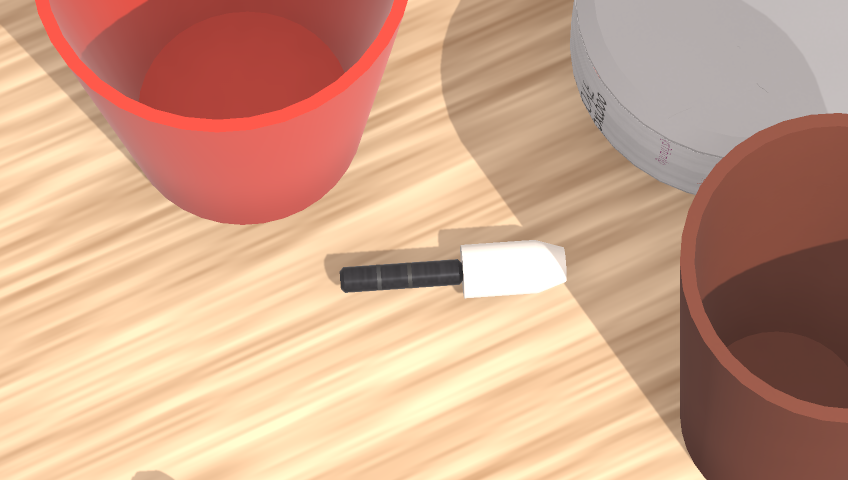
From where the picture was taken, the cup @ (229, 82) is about 674 mm away.
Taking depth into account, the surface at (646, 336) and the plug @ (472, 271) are 46 mm apart.
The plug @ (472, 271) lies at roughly 647 mm from the camera.
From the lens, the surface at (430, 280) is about 651 mm away.
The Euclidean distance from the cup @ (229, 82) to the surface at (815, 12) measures 147 mm.
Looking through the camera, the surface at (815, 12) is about 648 mm away.
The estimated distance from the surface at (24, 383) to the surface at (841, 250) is 200 mm.
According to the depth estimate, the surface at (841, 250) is 608 mm from the camera.
